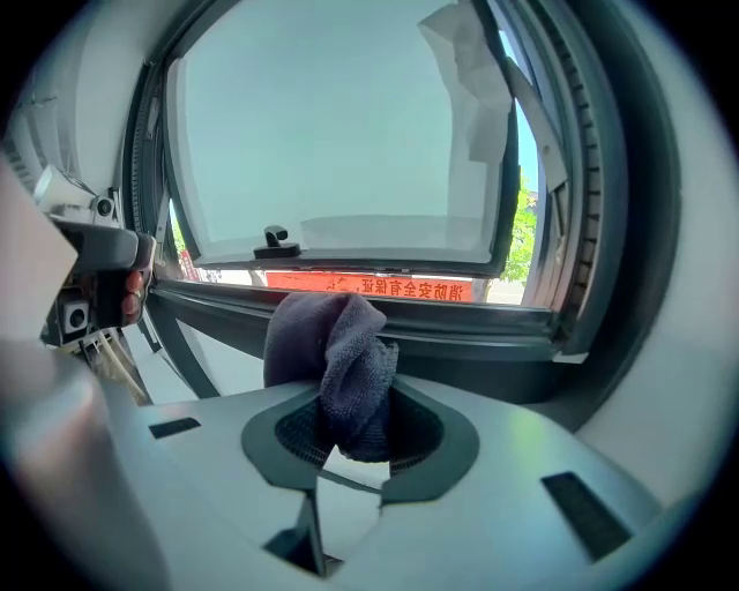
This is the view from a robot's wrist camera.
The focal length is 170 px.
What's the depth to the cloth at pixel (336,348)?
8.5 centimeters
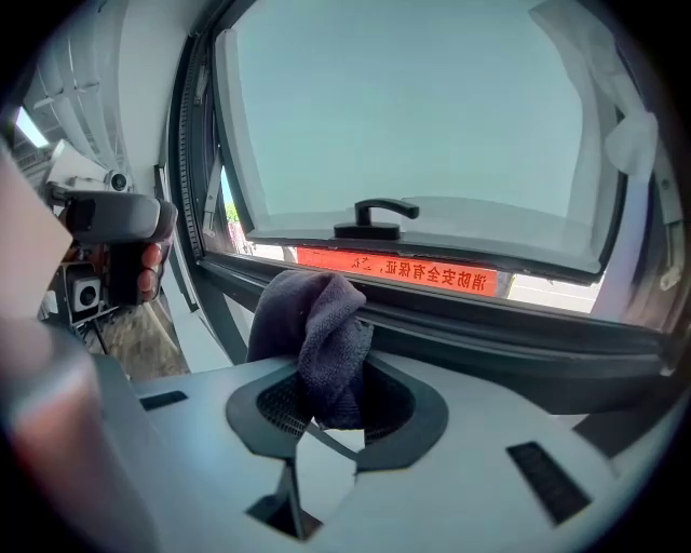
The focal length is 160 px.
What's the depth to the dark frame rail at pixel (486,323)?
8.5 centimeters
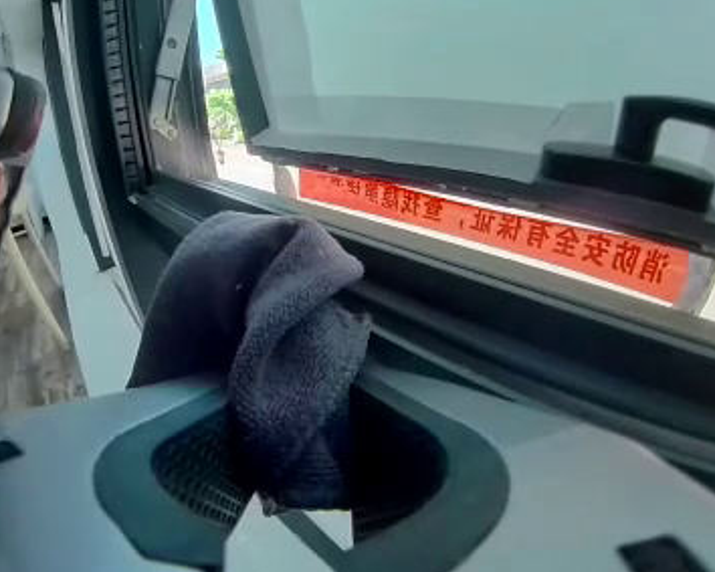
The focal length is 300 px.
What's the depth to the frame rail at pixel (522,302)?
9.6 centimeters
